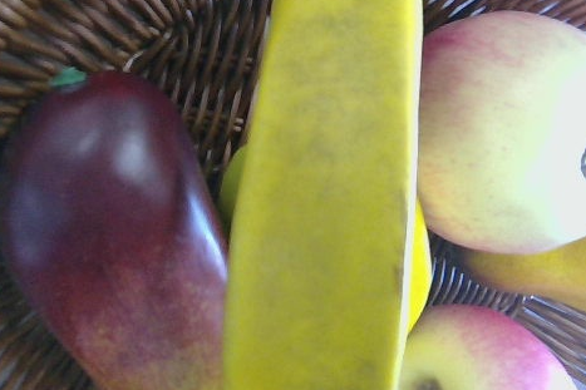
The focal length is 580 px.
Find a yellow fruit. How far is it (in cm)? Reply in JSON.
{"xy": [323, 225], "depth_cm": 11.5}
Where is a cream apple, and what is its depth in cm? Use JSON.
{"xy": [532, 112], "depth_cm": 16.6}
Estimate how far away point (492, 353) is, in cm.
19.9
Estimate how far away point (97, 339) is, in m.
0.15
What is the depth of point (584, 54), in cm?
17.3
